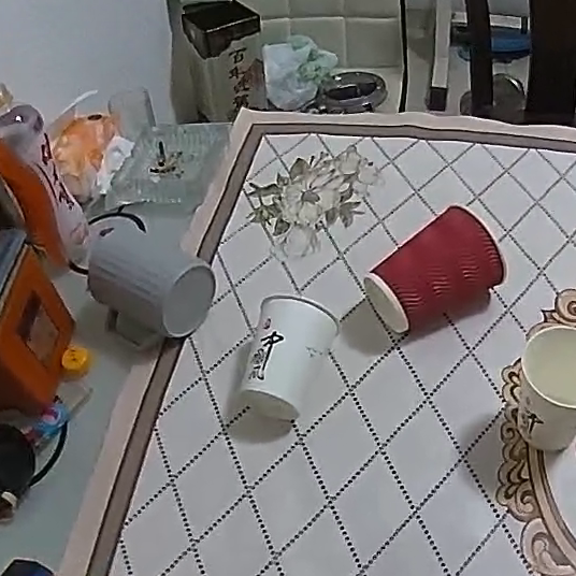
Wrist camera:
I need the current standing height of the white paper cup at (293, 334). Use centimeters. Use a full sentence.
As it sits, the white paper cup at (293, 334) is 6.5 cm tall.
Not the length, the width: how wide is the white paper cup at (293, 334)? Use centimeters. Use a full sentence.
The breadth of the white paper cup at (293, 334) is about 5.4 cm.
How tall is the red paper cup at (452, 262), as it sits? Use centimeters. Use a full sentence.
In this pose, the height of the red paper cup at (452, 262) is 7.8 cm.
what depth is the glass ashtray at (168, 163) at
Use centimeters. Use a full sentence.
Along the camera's viewing axis, the glass ashtray at (168, 163) is 72.4 cm out.
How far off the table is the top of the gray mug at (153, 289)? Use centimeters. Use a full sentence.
The top of the gray mug at (153, 289) is 8.0 cm above the table.
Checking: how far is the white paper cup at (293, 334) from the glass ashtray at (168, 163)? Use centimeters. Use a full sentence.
As the crow flies, the white paper cup at (293, 334) to the glass ashtray at (168, 163) is 32.9 cm.
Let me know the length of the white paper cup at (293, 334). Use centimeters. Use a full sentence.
Taking its longest dimension, the white paper cup at (293, 334) measures about 9.8 cm.
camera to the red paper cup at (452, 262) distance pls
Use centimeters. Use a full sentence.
The estimated depth of the red paper cup at (452, 262) from the camera is 55.0 cm.
